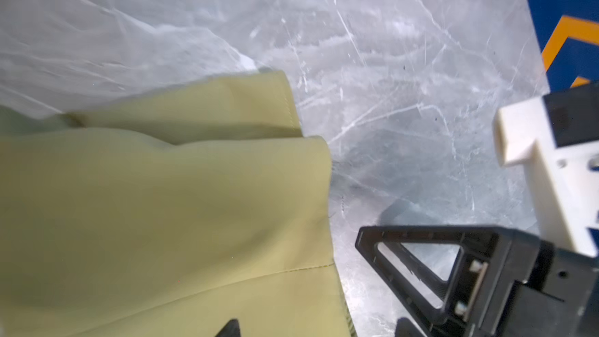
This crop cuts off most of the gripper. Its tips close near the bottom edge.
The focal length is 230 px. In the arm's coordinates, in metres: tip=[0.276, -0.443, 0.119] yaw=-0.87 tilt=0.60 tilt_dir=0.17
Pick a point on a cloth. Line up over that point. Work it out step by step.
Cloth: pixel (178, 230)
Where the gripper would land: (279, 277)
Offset right in the picture ~ -0.069 m
Offset up in the picture ~ 0.035 m
Picture right, in the arm's axes = (cos(yaw), sin(yaw)) = (cos(-0.87), sin(-0.87)) = (0.645, -0.764)
Picture up, in the arm's axes = (-sin(yaw), cos(yaw)) = (0.764, 0.645)
Move = offset right * picture right + offset up * picture up = -0.069 * (0.645, -0.764) + 0.035 * (0.764, 0.645) = (-0.018, 0.075) m
Target = tip + move = (0.276, -0.443) + (-0.018, 0.075) = (0.258, -0.368) m
Distance to move = sqrt((-0.018)**2 + 0.075**2) = 0.077 m
Lined up before the move (within 0.02 m)? 0.077 >= 0.02, so no
